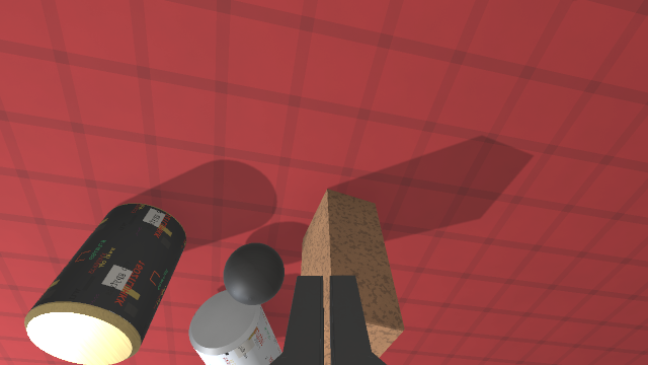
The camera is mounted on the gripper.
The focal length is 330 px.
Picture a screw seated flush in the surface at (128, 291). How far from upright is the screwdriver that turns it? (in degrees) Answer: 90°
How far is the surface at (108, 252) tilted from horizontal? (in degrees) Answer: 90°
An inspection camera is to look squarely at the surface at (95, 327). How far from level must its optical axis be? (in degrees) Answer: 90°
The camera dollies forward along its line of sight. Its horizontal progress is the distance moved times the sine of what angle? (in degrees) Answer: 35°
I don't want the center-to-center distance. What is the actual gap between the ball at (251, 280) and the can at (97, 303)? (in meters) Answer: 0.042 m
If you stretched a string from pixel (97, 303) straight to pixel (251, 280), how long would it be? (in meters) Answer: 0.110 m
